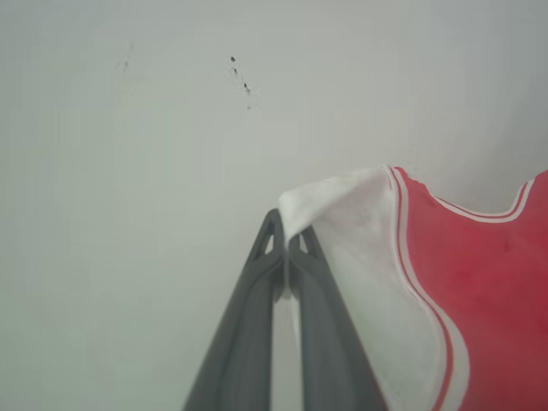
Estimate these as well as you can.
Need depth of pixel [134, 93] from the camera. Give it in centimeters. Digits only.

30.7

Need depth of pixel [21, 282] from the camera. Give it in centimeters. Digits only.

28.4

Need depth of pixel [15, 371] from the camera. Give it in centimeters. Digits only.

30.9

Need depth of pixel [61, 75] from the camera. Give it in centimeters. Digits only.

29.0

